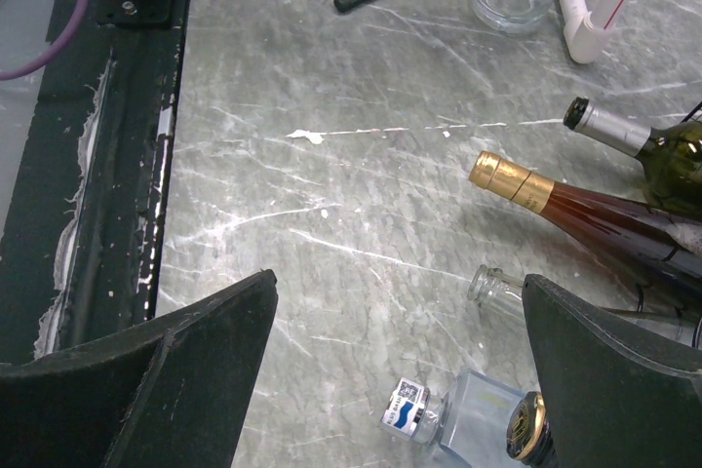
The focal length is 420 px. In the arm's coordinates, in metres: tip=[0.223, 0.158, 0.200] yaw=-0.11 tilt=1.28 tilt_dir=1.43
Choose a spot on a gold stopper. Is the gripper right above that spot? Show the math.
Gold stopper: pixel (498, 175)
Spot straight below the gripper: (384, 356)
Offset right in the image ≈ 0.083 m
Offset up in the image ≈ 0.129 m
Image right, in the arm's axes = (cos(yaw), sin(yaw)) = (cos(-0.11), sin(-0.11)) = (0.994, -0.110)
Image up, in the arm's axes = (-sin(yaw), cos(yaw)) = (0.110, 0.994)
Move = offset right × image right + offset up × image up = 0.083 × (0.994, -0.110) + 0.129 × (0.110, 0.994) = (0.097, 0.119) m
Target = tip + move = (0.223, 0.158) + (0.097, 0.119) = (0.320, 0.277) m
Distance to move = √(0.097² + 0.119²) = 0.154 m
Lined up (within 0.02 m)? 0.154 ≥ 0.02, so no
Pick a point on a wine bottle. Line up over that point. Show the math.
Wine bottle: pixel (688, 153)
Spot straight below the gripper: (384, 356)
Offset right in the image ≈ 0.245 m
Offset up in the image ≈ 0.156 m
Image right, in the arm's axes = (cos(yaw), sin(yaw)) = (cos(-0.11), sin(-0.11)) = (0.994, -0.110)
Image up, in the arm's axes = (-sin(yaw), cos(yaw)) = (0.110, 0.994)
Move = offset right × image right + offset up × image up = 0.245 × (0.994, -0.110) + 0.156 × (0.110, 0.994) = (0.261, 0.128) m
Target = tip + move = (0.223, 0.158) + (0.261, 0.128) = (0.484, 0.286) m
Distance to move = √(0.261² + 0.128²) = 0.291 m
Already lined up (within 0.02 m)? 0.291 ≥ 0.02, so no
